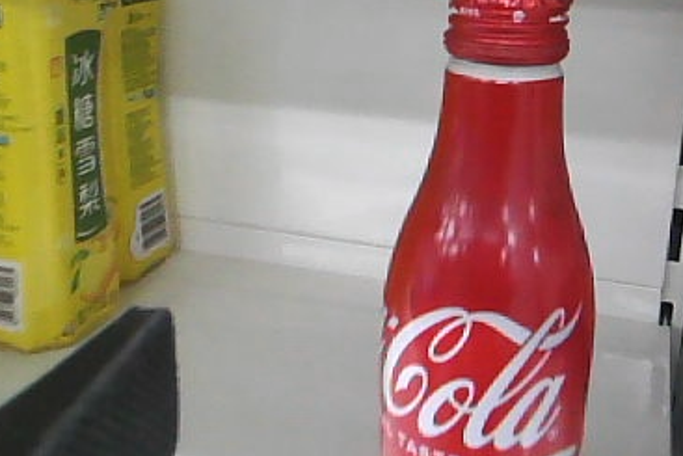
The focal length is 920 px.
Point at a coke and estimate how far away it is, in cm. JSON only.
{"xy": [490, 293], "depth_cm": 20.1}
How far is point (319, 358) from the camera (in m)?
0.411
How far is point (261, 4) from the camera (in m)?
0.472
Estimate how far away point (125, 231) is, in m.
0.457
